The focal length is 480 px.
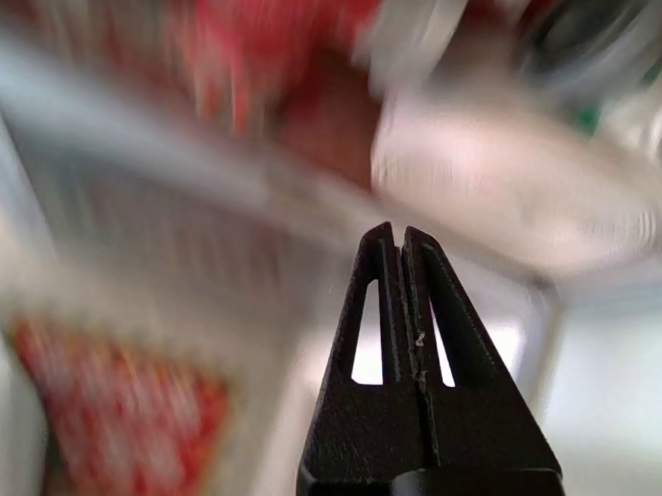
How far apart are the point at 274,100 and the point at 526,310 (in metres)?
0.358

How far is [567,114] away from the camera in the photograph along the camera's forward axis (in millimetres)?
348

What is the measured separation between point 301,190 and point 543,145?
0.206 m

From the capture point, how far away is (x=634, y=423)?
0.419 meters

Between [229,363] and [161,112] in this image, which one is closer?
[161,112]

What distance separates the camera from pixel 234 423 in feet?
4.218

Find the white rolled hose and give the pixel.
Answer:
[521, 200]

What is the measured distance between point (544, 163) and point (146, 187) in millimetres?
358

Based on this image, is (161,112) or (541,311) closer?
(161,112)

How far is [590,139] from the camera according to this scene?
35.1 centimetres

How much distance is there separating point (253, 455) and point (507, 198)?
1104 mm

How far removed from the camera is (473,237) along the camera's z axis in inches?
19.38

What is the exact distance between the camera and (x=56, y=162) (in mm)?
467

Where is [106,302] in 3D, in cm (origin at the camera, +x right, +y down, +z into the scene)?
(-53.8, 13.0, 120.1)

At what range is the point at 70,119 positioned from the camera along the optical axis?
38.4 cm

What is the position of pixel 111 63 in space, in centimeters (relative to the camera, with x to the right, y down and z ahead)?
(-18.0, -15.2, 41.1)

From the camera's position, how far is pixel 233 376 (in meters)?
1.303

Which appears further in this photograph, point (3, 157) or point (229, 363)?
point (229, 363)

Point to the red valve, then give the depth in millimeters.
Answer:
(236,37), 327 millimeters
